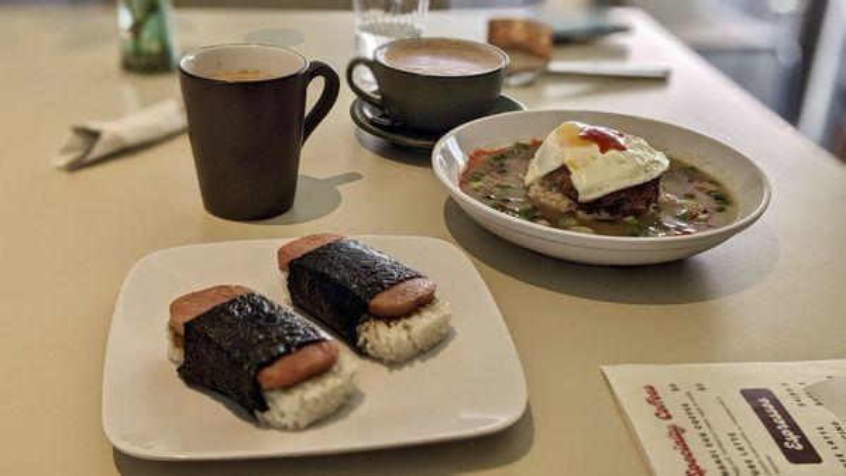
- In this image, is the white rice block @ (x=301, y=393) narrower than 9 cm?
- Yes.
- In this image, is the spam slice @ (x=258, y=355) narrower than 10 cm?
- Yes.
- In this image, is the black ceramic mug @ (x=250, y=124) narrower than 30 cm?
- Yes.
